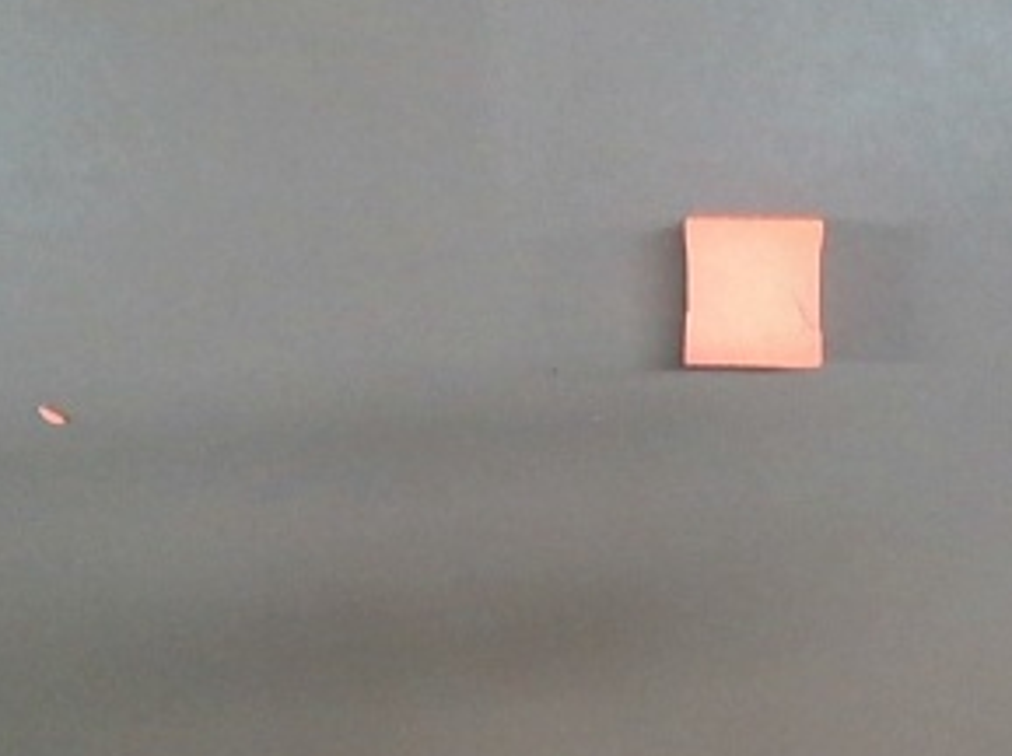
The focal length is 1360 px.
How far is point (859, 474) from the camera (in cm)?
65.0
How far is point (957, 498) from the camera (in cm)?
64.9
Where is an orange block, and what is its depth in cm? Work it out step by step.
Position in the image: (751, 267)
Endpoints: (752, 218), (752, 365)
Apparent size = 365 − 218 = 147 px
Physical size ≈ 6.3 cm
Depth = focal length × physical size / apparent size = 1360 × 6.3 / 147 = 58.3 cm
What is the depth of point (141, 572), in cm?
68.4
